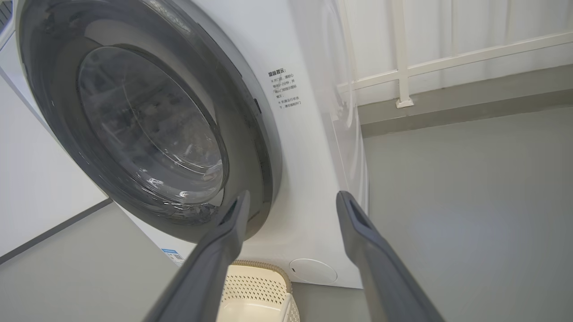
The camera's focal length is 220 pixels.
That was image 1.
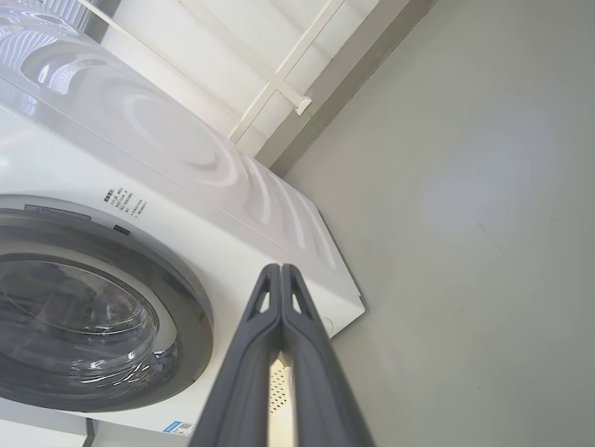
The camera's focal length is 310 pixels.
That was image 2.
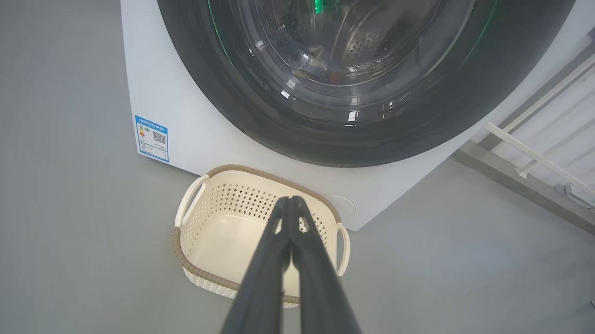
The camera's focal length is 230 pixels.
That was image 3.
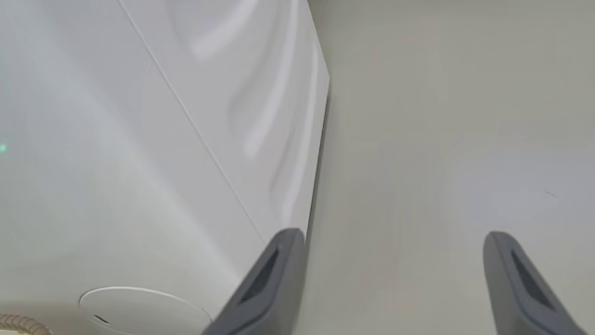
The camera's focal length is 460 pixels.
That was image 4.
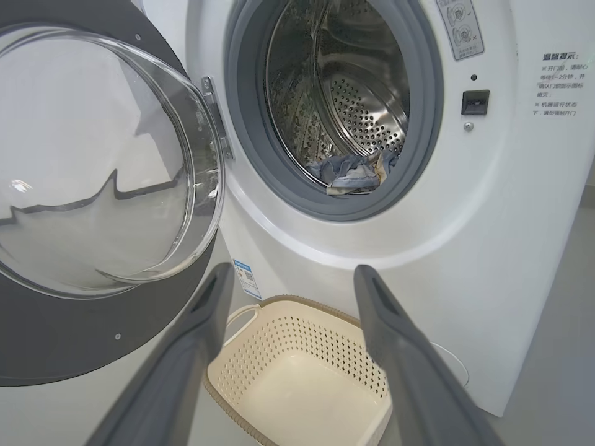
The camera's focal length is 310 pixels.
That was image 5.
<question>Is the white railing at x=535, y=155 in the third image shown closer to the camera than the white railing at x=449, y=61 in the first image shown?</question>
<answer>no</answer>
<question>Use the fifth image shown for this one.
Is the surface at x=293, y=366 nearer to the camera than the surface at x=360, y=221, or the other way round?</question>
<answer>surface at x=360, y=221</answer>
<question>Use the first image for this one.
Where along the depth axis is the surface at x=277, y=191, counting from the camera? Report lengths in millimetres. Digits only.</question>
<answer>318</answer>
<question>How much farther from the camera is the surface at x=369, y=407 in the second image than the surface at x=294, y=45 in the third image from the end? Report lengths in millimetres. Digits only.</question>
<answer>151</answer>
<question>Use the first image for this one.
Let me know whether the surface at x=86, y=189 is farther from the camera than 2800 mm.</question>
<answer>no</answer>
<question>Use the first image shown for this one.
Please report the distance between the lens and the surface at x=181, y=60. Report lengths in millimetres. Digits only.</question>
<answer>228</answer>
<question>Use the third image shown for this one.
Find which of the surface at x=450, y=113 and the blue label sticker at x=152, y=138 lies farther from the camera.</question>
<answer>blue label sticker at x=152, y=138</answer>
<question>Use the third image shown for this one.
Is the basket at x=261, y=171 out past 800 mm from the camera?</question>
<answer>no</answer>
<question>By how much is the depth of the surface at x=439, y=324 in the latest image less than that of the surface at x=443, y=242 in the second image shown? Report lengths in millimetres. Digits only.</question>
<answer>129</answer>
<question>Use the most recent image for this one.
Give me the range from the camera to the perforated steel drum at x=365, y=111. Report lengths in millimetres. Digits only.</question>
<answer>654</answer>
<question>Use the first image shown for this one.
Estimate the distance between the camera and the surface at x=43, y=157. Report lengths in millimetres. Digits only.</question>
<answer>1162</answer>
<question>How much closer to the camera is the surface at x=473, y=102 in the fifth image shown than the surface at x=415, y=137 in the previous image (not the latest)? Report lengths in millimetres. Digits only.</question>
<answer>264</answer>
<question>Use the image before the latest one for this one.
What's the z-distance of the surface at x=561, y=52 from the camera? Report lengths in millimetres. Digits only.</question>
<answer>565</answer>
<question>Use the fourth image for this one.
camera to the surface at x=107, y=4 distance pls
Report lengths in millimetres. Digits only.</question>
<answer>238</answer>
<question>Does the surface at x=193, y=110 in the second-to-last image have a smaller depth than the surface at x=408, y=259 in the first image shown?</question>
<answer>yes</answer>
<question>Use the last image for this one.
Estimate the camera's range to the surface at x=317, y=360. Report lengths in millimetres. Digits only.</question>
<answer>573</answer>
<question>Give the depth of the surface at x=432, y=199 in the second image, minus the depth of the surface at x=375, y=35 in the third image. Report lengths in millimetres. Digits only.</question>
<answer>279</answer>
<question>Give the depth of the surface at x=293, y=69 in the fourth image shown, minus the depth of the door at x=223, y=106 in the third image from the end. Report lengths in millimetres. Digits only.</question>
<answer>157</answer>
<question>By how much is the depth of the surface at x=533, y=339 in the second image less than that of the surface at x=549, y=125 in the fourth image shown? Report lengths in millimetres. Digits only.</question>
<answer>107</answer>
